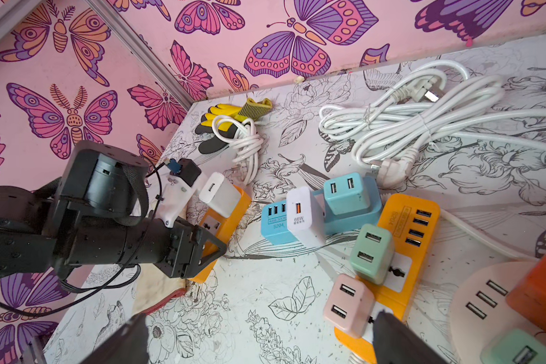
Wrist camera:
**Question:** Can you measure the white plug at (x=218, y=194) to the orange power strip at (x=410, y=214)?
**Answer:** 245 mm.

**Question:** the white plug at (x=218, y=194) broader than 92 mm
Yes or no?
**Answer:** No.

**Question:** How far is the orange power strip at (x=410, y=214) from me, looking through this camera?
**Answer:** 246 mm.

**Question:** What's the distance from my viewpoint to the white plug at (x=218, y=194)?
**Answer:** 353 mm.

